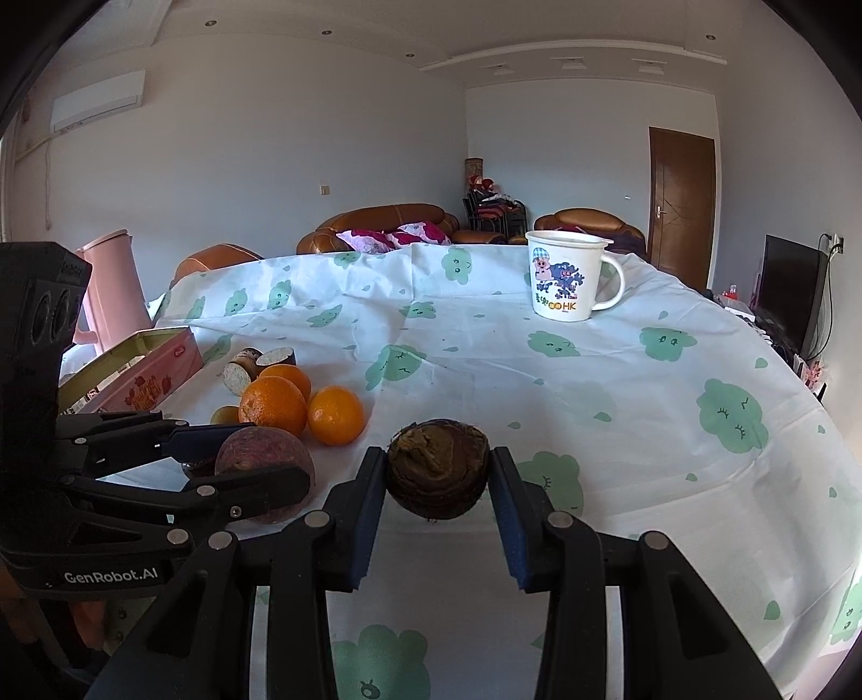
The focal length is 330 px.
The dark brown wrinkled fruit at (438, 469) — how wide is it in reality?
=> Approximately 1.3 in
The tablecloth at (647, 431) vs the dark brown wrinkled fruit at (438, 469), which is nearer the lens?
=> The dark brown wrinkled fruit
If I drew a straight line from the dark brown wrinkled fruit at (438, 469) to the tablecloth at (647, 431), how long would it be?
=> Approximately 6.3 in
